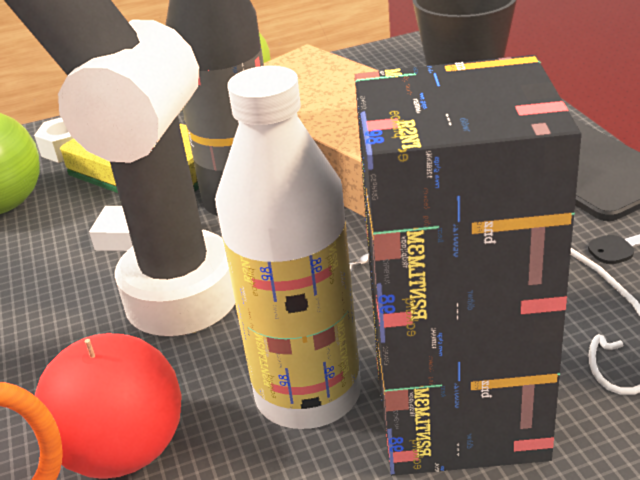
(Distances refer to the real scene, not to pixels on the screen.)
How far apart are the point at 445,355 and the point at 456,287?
38mm

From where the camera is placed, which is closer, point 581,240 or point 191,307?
point 191,307

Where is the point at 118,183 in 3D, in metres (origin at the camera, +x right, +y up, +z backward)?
(-0.112, 0.031, -0.484)

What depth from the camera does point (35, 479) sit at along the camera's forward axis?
1.309 feet

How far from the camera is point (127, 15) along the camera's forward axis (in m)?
0.971

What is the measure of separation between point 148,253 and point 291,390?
12.7 centimetres

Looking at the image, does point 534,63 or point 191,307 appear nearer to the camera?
point 534,63

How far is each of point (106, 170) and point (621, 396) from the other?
15.85 inches

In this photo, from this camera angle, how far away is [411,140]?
0.324 m

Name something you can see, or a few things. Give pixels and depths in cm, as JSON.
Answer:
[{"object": "key", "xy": [613, 248], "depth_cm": 55.0}, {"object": "bottle", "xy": [288, 256], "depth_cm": 39.1}]

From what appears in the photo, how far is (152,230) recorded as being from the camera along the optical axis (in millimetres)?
494

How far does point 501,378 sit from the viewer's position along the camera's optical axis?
0.389 meters

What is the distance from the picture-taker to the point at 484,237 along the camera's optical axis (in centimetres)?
34.4

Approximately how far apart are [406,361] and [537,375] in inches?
2.38

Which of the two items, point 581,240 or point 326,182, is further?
point 581,240

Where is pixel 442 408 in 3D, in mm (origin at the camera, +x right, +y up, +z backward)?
(56, -77, -399)

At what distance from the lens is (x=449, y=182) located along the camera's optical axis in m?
0.328

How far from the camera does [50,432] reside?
1.263 feet
